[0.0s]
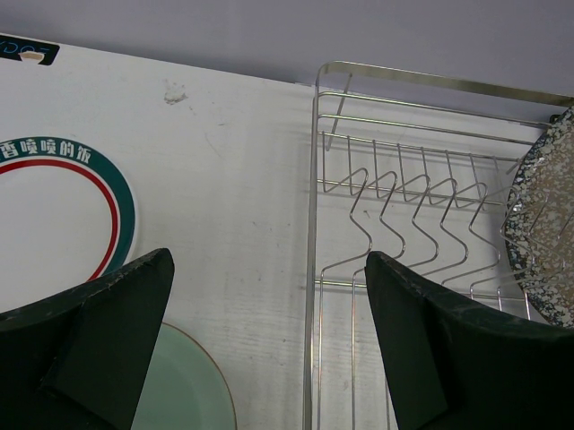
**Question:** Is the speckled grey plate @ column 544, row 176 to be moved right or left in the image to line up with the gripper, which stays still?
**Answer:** left

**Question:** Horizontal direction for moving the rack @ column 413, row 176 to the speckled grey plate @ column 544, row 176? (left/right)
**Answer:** right

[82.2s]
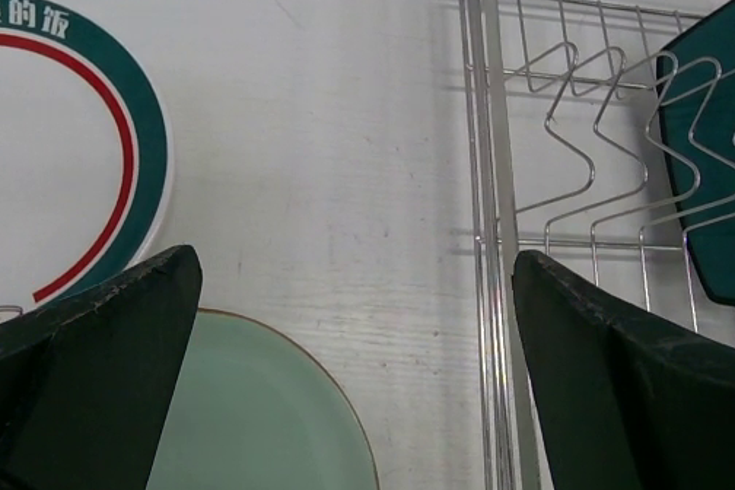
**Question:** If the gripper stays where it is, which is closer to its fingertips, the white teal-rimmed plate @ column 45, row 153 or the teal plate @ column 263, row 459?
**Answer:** the teal plate

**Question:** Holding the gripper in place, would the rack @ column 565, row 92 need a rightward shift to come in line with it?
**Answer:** no

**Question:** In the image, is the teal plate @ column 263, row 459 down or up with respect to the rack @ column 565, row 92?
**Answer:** down

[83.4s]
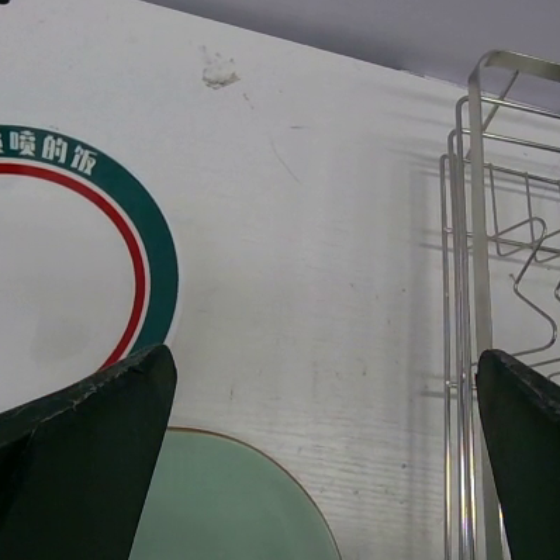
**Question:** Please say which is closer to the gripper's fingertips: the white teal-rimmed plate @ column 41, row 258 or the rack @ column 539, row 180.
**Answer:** the white teal-rimmed plate

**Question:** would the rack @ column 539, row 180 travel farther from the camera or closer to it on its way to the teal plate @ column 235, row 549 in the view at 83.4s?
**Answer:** closer

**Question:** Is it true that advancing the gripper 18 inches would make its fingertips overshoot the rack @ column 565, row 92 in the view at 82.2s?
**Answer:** yes

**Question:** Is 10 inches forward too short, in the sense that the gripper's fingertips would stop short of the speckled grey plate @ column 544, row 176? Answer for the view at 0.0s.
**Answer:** no

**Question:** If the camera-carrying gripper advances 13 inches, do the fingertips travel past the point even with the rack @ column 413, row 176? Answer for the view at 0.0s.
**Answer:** yes

